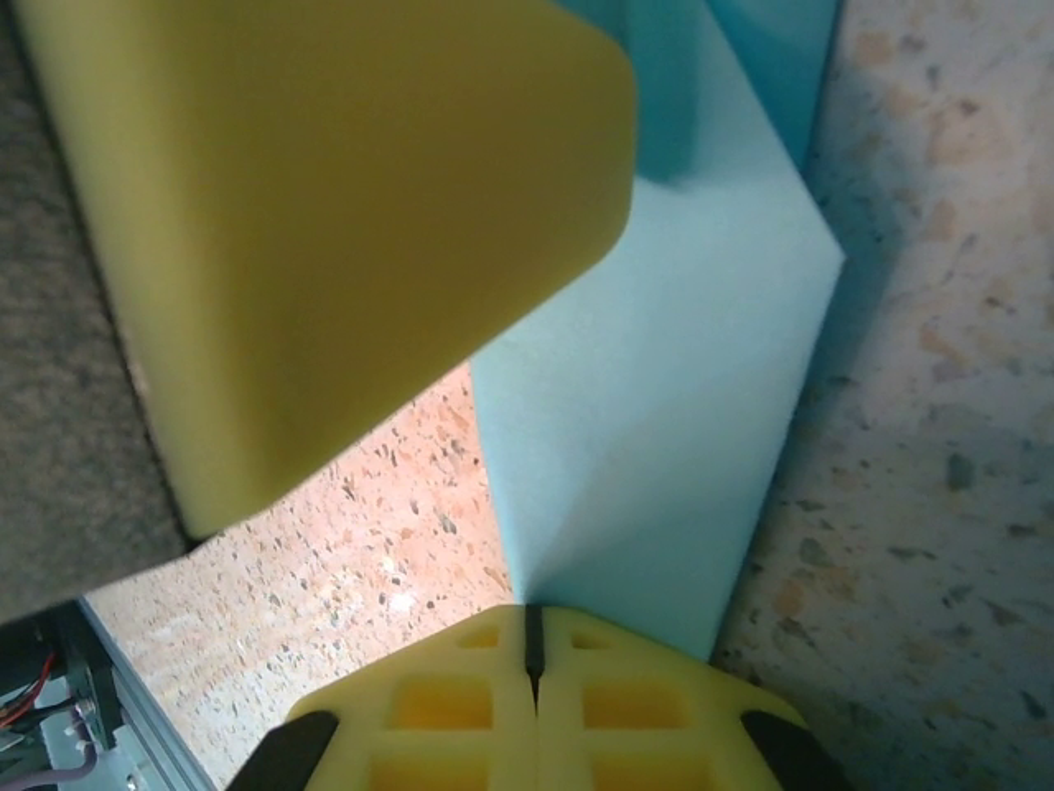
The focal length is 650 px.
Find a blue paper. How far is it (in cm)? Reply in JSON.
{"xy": [634, 402], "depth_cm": 7.2}
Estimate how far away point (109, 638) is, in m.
0.34
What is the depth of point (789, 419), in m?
0.06
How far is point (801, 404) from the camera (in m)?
0.06
